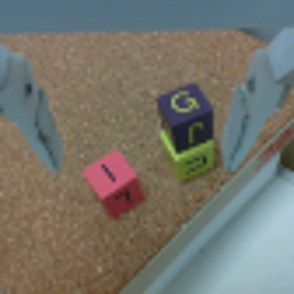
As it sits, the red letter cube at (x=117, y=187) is 4 cm tall.
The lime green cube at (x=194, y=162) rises 4 cm from the table.
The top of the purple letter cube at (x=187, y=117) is 7 cm above the table.
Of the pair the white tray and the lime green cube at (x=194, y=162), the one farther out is the white tray.
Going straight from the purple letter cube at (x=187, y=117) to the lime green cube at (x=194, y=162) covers 5 cm.
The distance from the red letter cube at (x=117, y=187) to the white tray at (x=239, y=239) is 17 cm.
